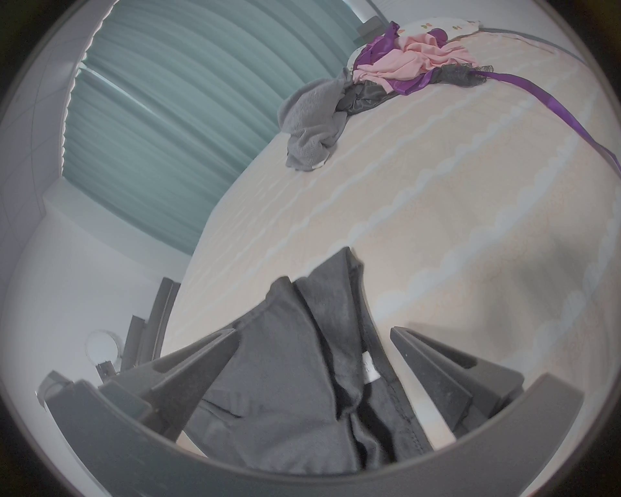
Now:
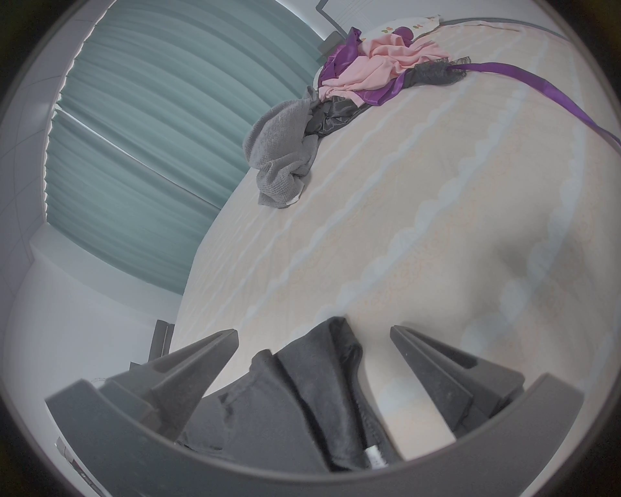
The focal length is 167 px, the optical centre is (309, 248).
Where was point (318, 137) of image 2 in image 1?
[347, 114]
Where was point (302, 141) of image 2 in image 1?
[333, 116]
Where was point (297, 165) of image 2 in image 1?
[326, 136]
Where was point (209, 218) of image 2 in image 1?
[227, 181]
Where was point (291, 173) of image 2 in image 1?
[320, 141]
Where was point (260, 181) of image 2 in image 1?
[292, 145]
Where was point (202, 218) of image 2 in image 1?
[220, 181]
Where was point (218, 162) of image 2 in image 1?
[242, 129]
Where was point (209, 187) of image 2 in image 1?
[230, 153]
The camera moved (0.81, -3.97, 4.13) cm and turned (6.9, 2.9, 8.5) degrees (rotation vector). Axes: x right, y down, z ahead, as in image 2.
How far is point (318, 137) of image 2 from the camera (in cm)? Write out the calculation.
Same point in image 1: (347, 114)
Lens distortion: too large to triangulate
Depth by eye ≈ 32.9 cm
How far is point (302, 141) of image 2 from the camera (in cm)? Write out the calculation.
Same point in image 1: (333, 116)
Lens distortion: too large to triangulate
Depth by eye ≈ 30.7 cm
